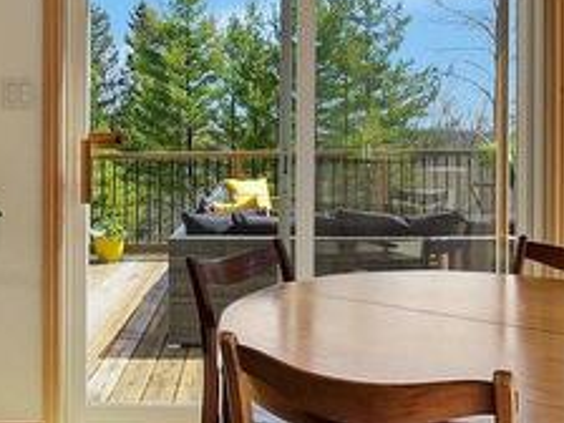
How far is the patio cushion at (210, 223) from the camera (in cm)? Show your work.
Opposite edges: (182, 223), (232, 223)
Real span ≈ 20.3 cm
Span in the image = 232 - 182 = 50 px
Focal length ≈ 720 px
Depth = focal length * real span / span in the image = 720 * 20.3 / 50 = 292.3 cm
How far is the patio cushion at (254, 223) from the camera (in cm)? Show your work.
Opposite edges: (232, 222), (278, 225)
Real span ≈ 18.7 cm
Span in the image = sqrt((278 - 232)^2 + (225 - 222)^2) = 46 px
Depth = focal length * real span / span in the image = 720 * 18.7 / 46 = 292.7 cm
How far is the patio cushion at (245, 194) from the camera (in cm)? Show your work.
Opposite edges: (227, 194), (270, 194)
Real span ≈ 17.5 cm
Span in the image = 270 - 227 = 43 px
Depth = focal length * real span / span in the image = 720 * 17.5 / 43 = 293.0 cm
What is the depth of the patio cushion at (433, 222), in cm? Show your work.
Opposite edges: (409, 225), (467, 222)
Real span ≈ 23.6 cm
Span in the image = sqrt((467 - 409)^2 + (225 - 222)^2) = 58 px
Depth = focal length * real span / span in the image = 720 * 23.6 / 58 = 293.0 cm
